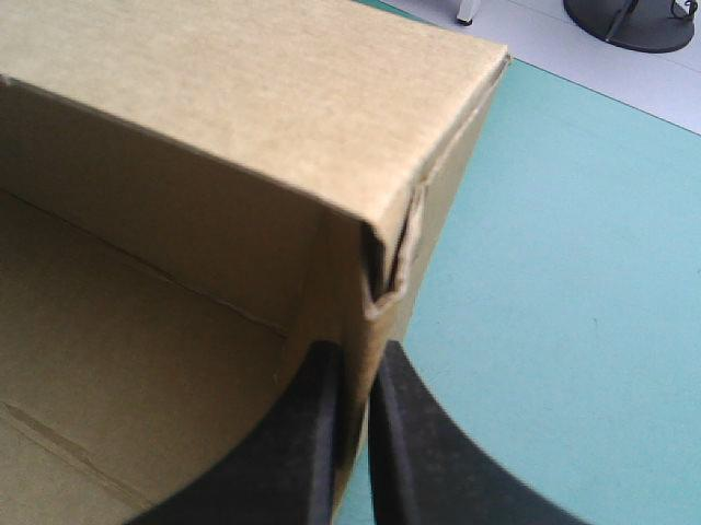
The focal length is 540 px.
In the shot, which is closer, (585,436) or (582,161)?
(585,436)

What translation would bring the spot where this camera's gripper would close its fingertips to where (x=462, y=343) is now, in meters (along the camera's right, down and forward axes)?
(0.062, 0.028, 0.180)

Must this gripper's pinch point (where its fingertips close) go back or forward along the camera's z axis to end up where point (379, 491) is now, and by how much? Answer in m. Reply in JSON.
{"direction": "back", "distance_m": 0.030}

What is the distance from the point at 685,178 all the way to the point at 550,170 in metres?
0.100

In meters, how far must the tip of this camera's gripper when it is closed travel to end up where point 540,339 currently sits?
0.216

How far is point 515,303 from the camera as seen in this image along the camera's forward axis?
1.055 ft

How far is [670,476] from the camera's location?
269 millimetres

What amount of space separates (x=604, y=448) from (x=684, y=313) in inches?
4.29

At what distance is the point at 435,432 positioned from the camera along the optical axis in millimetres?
82

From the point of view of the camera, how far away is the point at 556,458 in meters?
0.269

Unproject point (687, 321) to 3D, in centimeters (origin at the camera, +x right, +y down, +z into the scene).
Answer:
(20.0, 5.0, 32.4)

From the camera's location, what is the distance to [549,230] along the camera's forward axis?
0.358 meters

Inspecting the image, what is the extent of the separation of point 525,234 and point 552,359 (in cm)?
8.7

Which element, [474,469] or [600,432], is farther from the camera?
[600,432]

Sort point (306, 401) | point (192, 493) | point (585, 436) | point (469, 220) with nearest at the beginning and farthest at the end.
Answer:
point (192, 493) < point (306, 401) < point (585, 436) < point (469, 220)

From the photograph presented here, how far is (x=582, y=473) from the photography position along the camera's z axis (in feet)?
0.873

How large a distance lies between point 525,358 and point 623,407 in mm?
54

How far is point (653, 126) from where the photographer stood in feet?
1.410

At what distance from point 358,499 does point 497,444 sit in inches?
2.93

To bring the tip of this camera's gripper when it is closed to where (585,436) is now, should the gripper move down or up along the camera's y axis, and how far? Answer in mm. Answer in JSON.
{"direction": "down", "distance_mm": 69}

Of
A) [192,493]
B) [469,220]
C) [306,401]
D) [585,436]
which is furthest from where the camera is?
[469,220]

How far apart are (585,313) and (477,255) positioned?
0.231 ft

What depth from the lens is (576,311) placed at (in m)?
0.322

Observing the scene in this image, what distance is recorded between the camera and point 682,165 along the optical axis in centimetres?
40.6

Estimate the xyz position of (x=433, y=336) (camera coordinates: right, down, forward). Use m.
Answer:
(0.047, 0.056, 0.304)

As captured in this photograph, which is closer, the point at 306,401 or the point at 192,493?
the point at 192,493

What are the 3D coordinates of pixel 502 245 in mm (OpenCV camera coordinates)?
(98, 5, 347)
